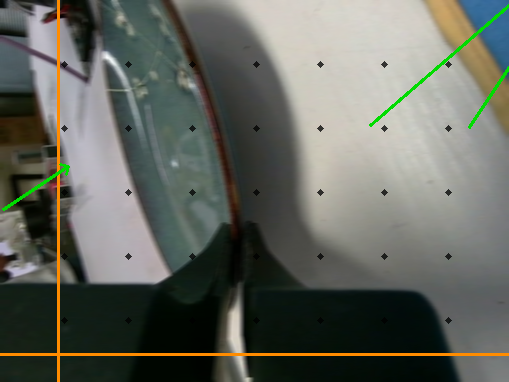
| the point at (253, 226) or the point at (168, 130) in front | The point at (253, 226) |
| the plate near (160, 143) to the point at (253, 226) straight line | 13 cm |
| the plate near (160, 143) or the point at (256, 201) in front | The point at (256, 201) |
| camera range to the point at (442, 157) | 10 cm |
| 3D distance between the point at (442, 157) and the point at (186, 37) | 10 cm |
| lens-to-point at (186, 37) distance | 12 cm |
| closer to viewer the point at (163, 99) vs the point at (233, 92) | The point at (233, 92) |
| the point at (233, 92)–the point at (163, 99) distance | 6 cm |
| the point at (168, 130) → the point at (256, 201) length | 9 cm |
